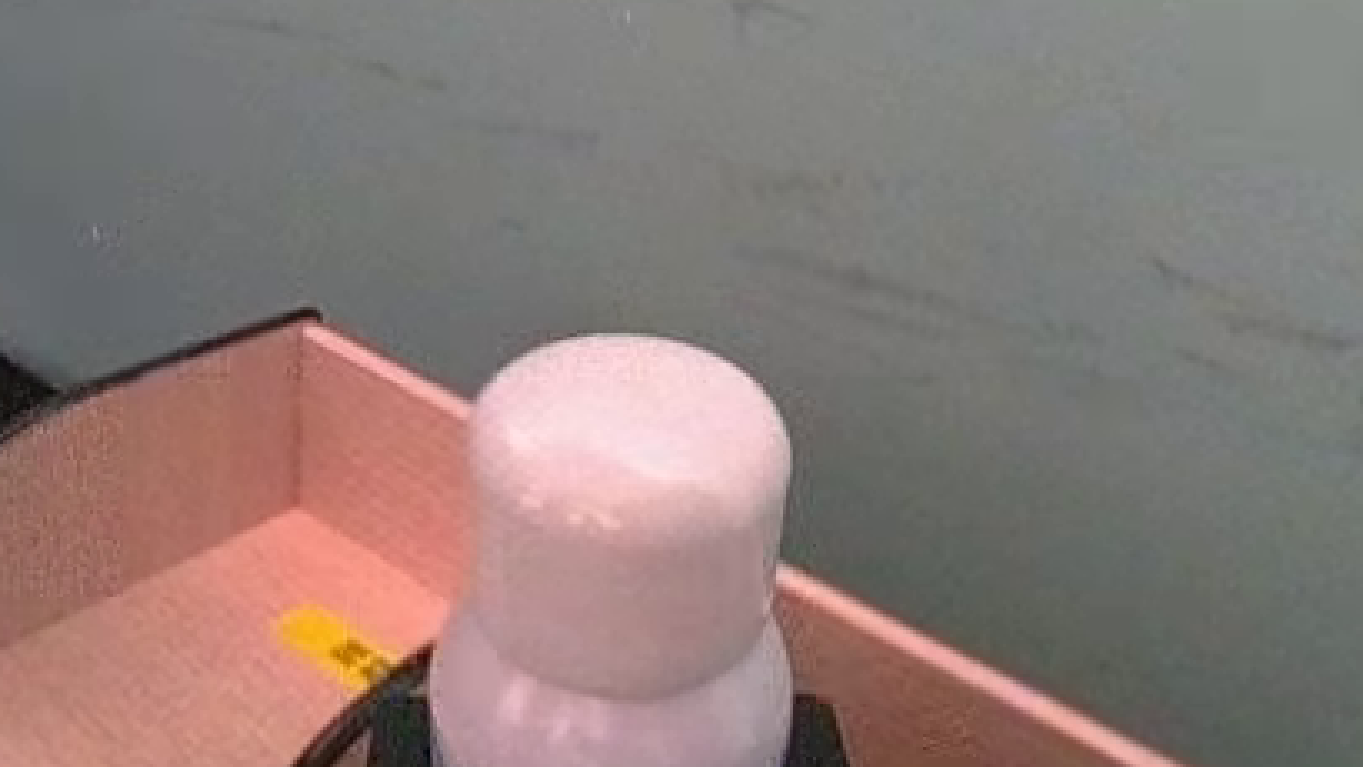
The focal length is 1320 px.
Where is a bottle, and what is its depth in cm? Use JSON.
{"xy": [618, 611], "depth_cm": 12.3}
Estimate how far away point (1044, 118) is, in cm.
27.7
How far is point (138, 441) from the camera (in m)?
0.300
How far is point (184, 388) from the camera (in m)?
0.304
